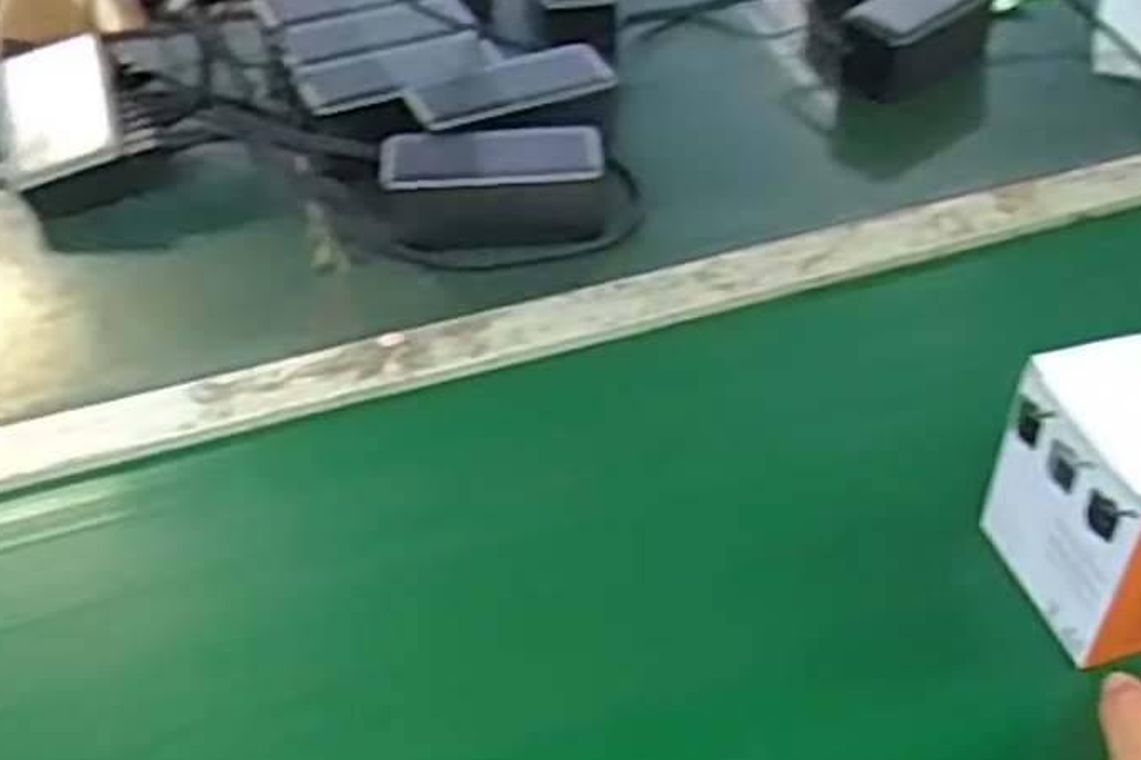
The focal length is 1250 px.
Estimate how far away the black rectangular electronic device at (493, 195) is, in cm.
77.9
